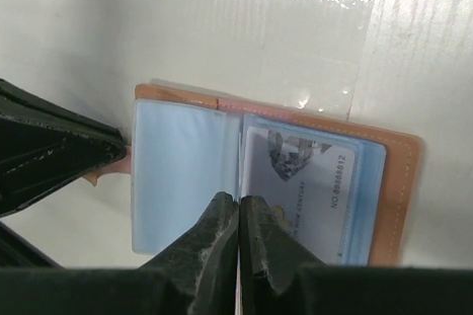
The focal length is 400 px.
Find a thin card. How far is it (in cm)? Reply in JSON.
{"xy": [302, 175], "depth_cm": 18.8}
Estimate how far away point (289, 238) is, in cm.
9.5
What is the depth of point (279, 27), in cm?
18.4
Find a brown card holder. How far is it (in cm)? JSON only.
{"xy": [403, 147], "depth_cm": 16.5}
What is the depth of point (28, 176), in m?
0.22
